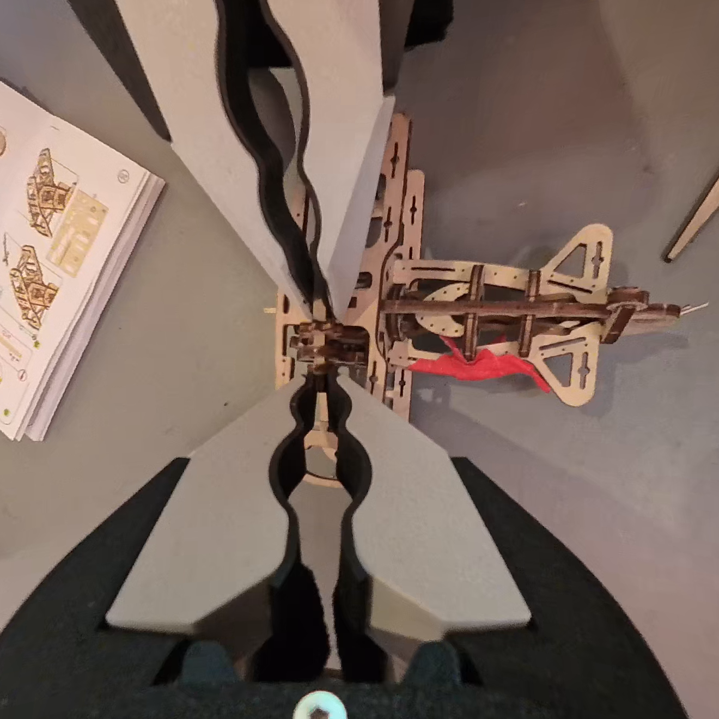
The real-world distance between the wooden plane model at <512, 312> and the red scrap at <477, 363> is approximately 21 mm.
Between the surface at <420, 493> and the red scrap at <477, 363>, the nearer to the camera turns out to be the surface at <420, 493>.
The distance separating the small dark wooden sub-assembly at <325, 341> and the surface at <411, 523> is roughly 80 mm.
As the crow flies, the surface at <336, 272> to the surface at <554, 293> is 73 mm.
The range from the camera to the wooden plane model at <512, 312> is 148 mm.
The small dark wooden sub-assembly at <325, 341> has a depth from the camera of 146 mm.
